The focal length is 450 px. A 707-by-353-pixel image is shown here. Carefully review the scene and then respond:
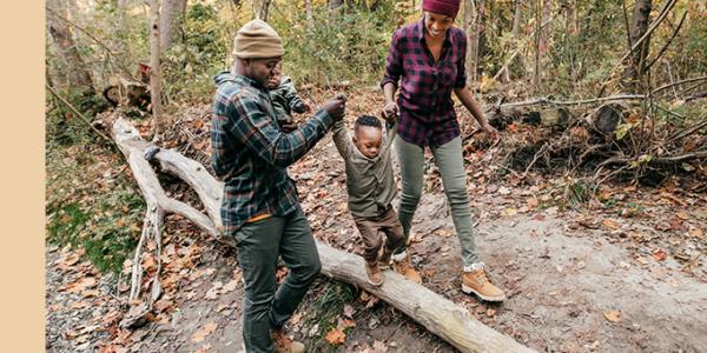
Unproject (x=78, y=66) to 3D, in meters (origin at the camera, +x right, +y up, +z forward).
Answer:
(-6.77, 2.71, 11.20)

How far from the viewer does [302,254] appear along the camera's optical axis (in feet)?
11.0

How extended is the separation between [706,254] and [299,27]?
847 centimetres

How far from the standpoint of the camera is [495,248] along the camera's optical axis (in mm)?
4387

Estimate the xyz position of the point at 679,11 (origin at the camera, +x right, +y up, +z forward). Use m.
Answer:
(4.26, 2.17, 5.95)

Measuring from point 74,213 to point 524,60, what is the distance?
24.9ft

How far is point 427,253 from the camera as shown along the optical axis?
4527mm

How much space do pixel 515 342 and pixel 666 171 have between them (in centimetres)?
319

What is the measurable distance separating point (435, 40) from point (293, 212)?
5.37ft

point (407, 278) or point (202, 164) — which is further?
point (202, 164)

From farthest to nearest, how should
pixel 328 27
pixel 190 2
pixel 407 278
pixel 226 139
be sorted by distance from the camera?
pixel 190 2
pixel 328 27
pixel 407 278
pixel 226 139

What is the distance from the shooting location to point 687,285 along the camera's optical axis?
11.9ft

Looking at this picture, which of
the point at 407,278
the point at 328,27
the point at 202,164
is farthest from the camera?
the point at 328,27

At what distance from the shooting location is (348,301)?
416cm

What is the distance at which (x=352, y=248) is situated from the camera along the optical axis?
488 centimetres

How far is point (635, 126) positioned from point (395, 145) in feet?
10.1

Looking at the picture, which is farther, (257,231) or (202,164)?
(202,164)

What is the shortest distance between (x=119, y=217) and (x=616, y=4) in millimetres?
8349

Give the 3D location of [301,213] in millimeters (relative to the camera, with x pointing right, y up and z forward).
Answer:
(-394, -279, 3420)

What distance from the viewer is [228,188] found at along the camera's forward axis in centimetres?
308

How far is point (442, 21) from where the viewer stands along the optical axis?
3166 millimetres

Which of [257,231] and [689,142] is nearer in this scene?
[257,231]

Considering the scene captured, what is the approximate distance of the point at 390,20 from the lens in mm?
12531
